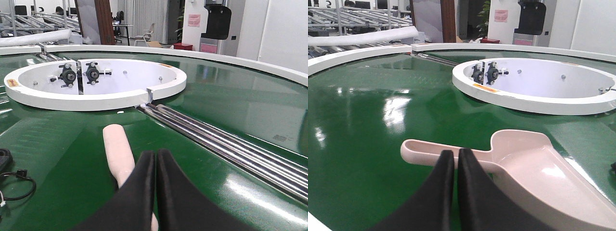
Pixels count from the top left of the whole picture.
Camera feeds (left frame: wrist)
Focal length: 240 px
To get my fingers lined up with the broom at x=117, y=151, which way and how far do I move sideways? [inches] 2.1 left
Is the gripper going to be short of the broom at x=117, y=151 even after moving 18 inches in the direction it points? No.
